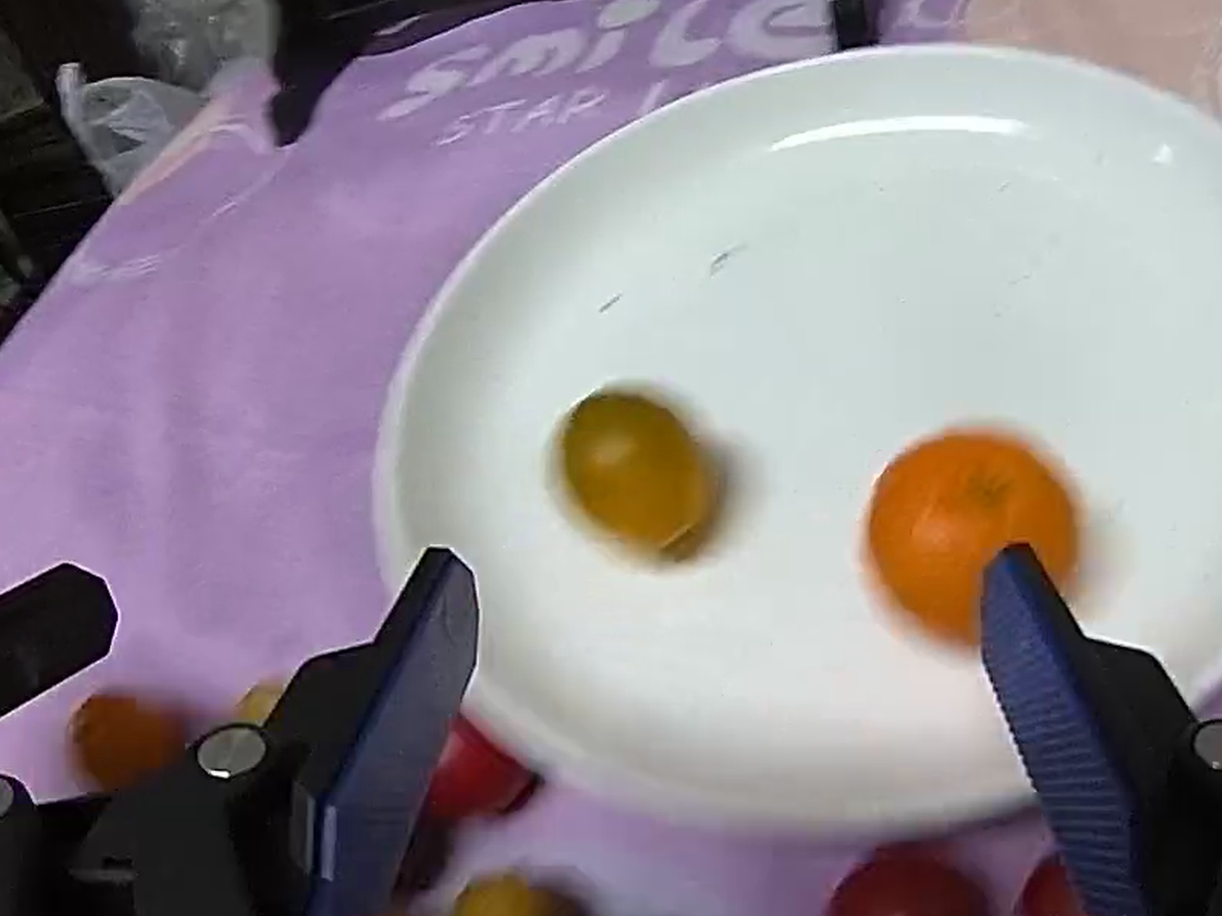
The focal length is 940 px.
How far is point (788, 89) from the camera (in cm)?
32.3
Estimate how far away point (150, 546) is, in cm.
29.2
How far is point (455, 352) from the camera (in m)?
0.276
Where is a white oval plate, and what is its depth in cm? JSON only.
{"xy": [863, 253], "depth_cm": 29.0}
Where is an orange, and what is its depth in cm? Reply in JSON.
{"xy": [964, 494], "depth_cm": 17.7}
